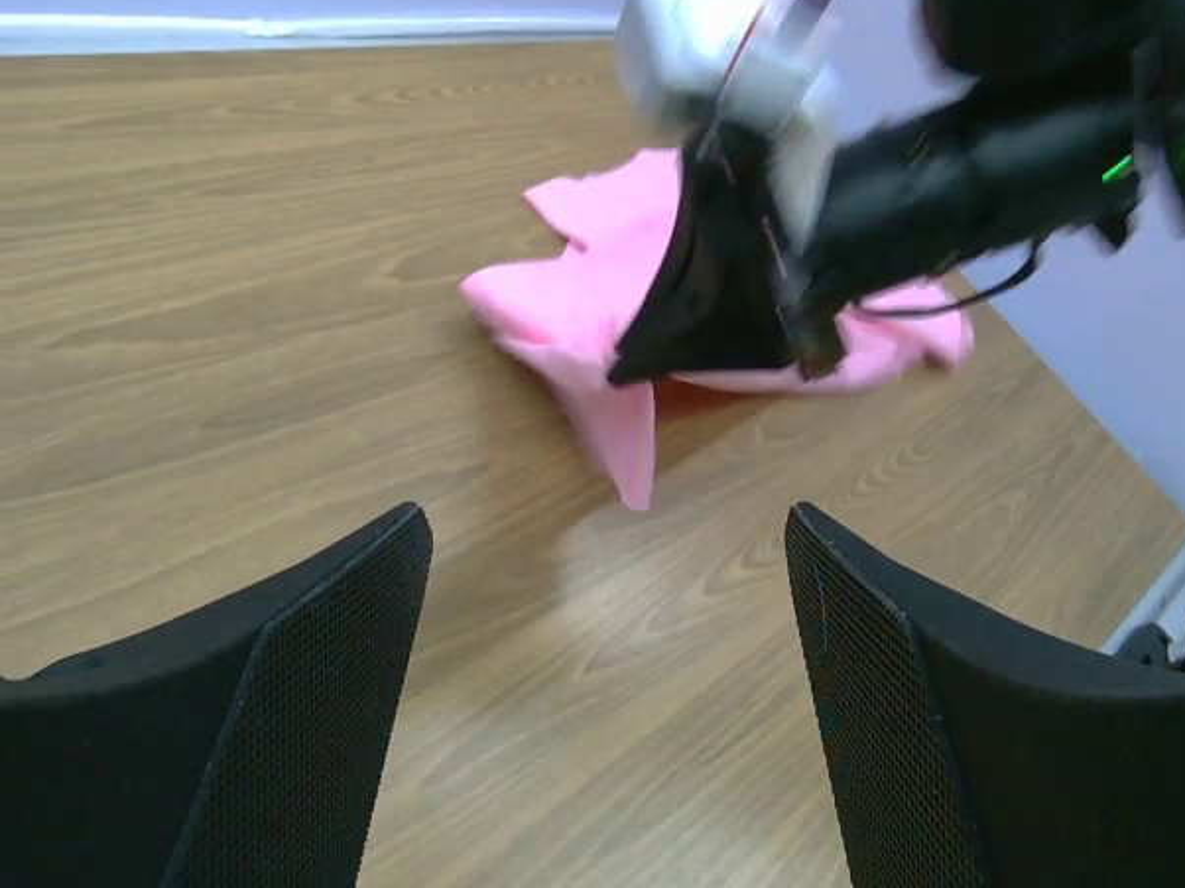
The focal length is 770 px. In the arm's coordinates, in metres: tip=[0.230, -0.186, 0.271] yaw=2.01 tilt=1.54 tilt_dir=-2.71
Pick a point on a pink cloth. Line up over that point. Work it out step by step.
Pink cloth: pixel (558, 312)
Where the gripper would land: (411, 793)
Error right in the picture: about 0.040 m
Error up in the picture: about 0.286 m
Picture right, in the arm's axes = (cos(yaw), sin(yaw)) = (cos(2.01), sin(2.01)) = (-0.425, 0.905)
Picture up, in the arm's axes = (-sin(yaw), cos(yaw)) = (-0.905, -0.425)
Move = error right * picture right + error up * picture up = 0.040 * (-0.425, 0.905) + 0.286 * (-0.905, -0.425) = (-0.276, -0.085) m
Target = tip + move = (0.230, -0.186) + (-0.276, -0.085) = (-0.046, -0.271) m
Distance to move = sqrt((-0.276)^2 + (-0.085)^2) = 0.289 m
Lined up before the move (within 0.02 m)? 0.289 >= 0.02, so no
